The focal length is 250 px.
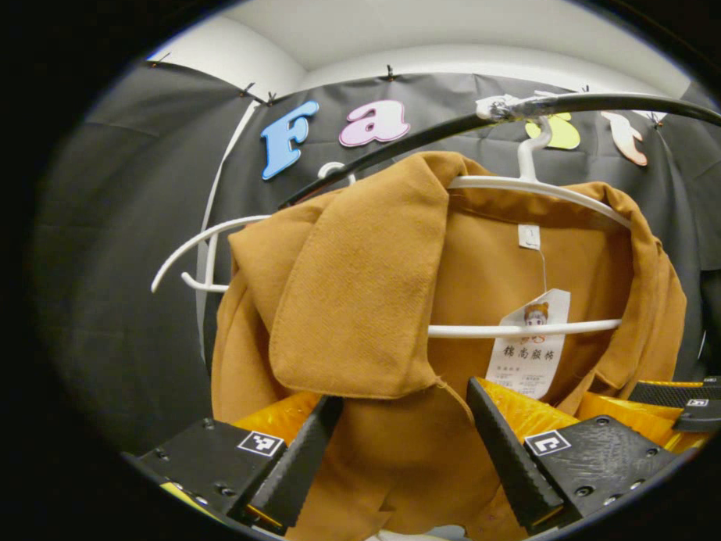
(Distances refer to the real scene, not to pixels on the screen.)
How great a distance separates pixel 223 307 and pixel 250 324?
2.5 cm

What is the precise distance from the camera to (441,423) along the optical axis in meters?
0.101

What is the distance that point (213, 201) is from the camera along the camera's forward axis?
0.744 m

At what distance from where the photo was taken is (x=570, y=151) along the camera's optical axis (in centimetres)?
40.9

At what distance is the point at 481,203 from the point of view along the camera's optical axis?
0.376 feet

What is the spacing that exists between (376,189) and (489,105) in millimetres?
109

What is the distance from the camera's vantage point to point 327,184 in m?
0.295

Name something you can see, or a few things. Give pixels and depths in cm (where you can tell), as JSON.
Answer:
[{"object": "brown collared jacket", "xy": [410, 317], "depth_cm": 9.4}, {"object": "white hanger", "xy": [534, 188]}]

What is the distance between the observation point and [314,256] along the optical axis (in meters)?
0.100

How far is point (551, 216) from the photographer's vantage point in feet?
0.356

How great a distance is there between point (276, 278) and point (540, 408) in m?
0.131

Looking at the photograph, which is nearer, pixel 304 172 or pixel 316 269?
pixel 316 269

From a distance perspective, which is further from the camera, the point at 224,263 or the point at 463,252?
the point at 224,263

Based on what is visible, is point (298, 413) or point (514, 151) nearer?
point (298, 413)

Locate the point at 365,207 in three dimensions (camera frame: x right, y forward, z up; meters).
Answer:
(0.002, 0.102, 0.030)

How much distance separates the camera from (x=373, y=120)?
616mm

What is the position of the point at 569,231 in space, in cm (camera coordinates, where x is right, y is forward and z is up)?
(12.3, 10.9, 2.8)

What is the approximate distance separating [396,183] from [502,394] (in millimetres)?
122
